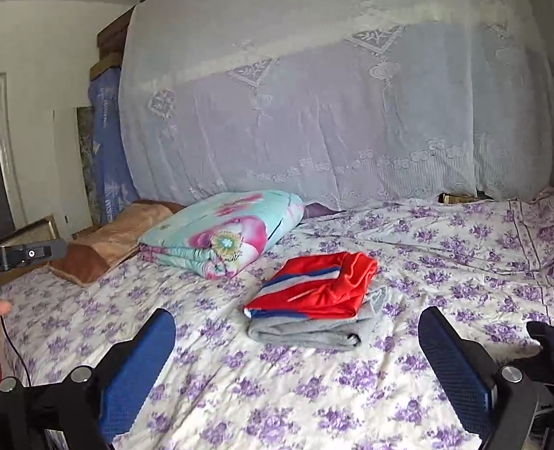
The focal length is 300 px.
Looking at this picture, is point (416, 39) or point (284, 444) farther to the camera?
point (416, 39)

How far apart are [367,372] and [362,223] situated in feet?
1.749

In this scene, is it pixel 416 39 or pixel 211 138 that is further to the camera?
pixel 211 138

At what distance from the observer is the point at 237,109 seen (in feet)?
3.507

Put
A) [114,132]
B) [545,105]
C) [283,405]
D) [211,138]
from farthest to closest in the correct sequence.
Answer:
[114,132]
[211,138]
[545,105]
[283,405]

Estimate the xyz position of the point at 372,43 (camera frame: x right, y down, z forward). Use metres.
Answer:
(0.283, -0.560, 0.778)

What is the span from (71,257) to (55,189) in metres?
0.980

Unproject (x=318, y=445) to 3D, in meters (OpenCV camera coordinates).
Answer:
(0.050, 0.295, 0.325)

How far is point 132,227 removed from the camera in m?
1.108

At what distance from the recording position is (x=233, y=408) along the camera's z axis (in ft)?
1.349

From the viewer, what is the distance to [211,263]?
812mm

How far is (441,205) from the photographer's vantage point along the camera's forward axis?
0.778m

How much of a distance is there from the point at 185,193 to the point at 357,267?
101.1 cm

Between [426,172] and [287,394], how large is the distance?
2.271 feet

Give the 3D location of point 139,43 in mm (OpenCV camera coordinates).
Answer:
(-687, -880, 1183)

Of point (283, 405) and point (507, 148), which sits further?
point (507, 148)

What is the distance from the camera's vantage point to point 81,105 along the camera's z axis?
1.631m

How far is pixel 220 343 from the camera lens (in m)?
0.574

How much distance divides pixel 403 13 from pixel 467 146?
45.0 cm

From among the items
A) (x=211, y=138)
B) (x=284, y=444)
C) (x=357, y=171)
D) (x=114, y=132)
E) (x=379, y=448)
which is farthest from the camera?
(x=114, y=132)

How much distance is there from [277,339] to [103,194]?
1637mm

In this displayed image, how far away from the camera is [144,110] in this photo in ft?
4.029

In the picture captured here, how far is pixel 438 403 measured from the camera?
0.341 meters
